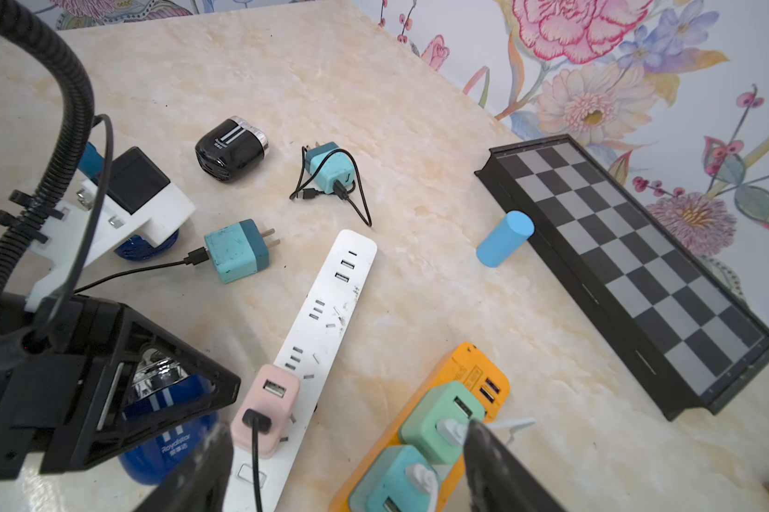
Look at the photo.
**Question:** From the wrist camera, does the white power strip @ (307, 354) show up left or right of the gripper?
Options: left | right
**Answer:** left

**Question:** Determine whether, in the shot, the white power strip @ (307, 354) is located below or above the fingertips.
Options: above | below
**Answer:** above

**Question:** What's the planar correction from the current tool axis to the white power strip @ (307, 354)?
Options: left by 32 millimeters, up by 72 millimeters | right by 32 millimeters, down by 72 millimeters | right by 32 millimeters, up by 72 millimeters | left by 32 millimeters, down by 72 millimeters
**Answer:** left by 32 millimeters, down by 72 millimeters

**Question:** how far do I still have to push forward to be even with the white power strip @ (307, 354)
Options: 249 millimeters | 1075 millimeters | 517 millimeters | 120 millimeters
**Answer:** 120 millimeters

